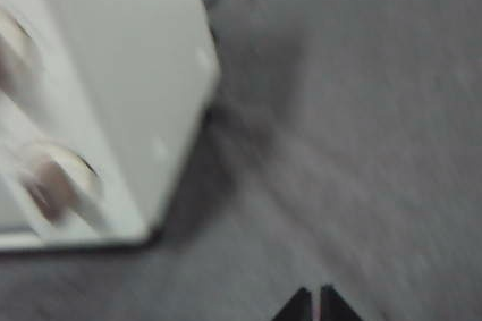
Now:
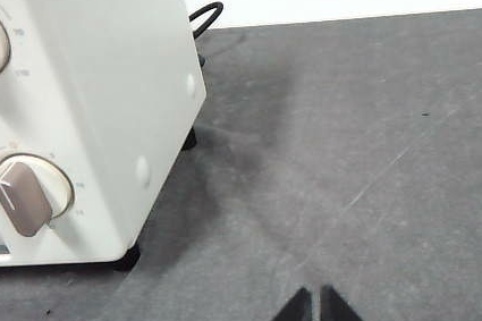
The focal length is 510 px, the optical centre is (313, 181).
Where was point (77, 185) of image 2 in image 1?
[98, 171]
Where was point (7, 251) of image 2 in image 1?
[35, 233]
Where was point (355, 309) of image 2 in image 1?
[367, 281]
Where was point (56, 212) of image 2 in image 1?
[81, 195]
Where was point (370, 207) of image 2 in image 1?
[381, 179]
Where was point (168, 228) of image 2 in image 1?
[186, 203]
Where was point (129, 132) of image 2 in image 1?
[146, 114]
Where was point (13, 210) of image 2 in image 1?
[41, 196]
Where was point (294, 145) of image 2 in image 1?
[306, 117]
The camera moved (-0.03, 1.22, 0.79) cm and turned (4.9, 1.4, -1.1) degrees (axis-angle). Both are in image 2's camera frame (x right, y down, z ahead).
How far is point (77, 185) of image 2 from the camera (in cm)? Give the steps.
Same point in image 1: (98, 171)
Lens distortion: small
With the camera's turn undone = (98, 171) rotated by (-4.9, -1.4, 1.1) degrees = (83, 210)
Parallax in y = 210 - 185 = 25 px
Pixels from centre = 210 - 181 = 29 px
Depth = (focal length * move down - pixels from centre * move ahead) / parallax = (510 * 1.22 - 29 * 0.79) / 25 = (622.2 - 22.91) / 25 = 599.29 / 25 = 24.0 cm
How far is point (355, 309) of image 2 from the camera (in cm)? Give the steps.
Same point in image 1: (367, 281)
Lens distortion: small
With the camera's turn undone = (367, 281) rotated by (-4.9, -1.4, 1.1) degrees = (353, 328)
Parallax in y = 328 - 309 = 19 px
Pixels from centre = 328 - 181 = 147 px
Depth = (focal length * move down - pixels from centre * move ahead) / parallax = (510 * 1.22 - 147 * 0.79) / 19 = (622.2 - 116.13) / 19 = 506.07 / 19 = 26.6 cm
